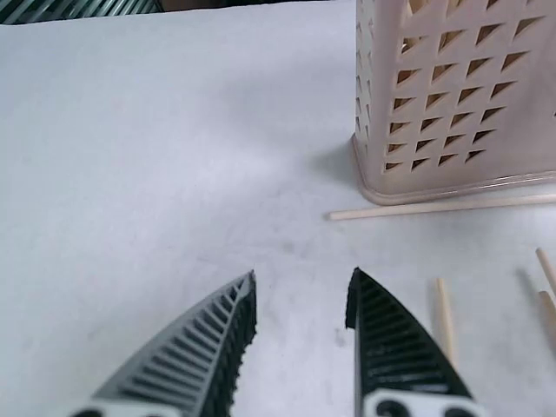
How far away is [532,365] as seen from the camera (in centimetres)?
18.2

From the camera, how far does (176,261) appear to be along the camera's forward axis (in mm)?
246

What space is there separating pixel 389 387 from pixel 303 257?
154 mm

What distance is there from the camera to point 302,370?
0.197 meters

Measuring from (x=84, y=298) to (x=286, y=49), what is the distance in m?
0.262

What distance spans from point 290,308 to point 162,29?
33.8cm

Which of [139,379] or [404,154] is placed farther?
[404,154]

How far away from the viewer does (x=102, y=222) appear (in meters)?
0.274

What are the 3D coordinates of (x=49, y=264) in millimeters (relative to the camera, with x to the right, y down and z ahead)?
(-152, 36, 261)

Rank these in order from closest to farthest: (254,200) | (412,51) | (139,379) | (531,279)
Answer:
1. (139,379)
2. (412,51)
3. (531,279)
4. (254,200)

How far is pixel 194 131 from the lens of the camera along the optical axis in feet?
1.027

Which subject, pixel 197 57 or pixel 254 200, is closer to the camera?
pixel 254 200

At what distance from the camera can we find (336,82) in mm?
318

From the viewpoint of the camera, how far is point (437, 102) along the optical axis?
0.185 m

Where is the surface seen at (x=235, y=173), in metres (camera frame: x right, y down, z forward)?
(-0.031, -0.027, 0.280)

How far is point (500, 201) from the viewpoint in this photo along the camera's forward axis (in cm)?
23.2

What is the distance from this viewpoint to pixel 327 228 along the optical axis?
9.52 inches

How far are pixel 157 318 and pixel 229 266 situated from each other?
50 millimetres

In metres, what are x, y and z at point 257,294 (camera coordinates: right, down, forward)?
(-0.012, 0.048, 0.224)

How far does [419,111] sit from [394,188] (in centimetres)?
6.3

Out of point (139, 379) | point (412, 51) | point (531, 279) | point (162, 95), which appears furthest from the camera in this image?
point (162, 95)

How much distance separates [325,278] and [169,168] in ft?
0.483

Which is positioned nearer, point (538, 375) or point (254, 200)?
point (538, 375)
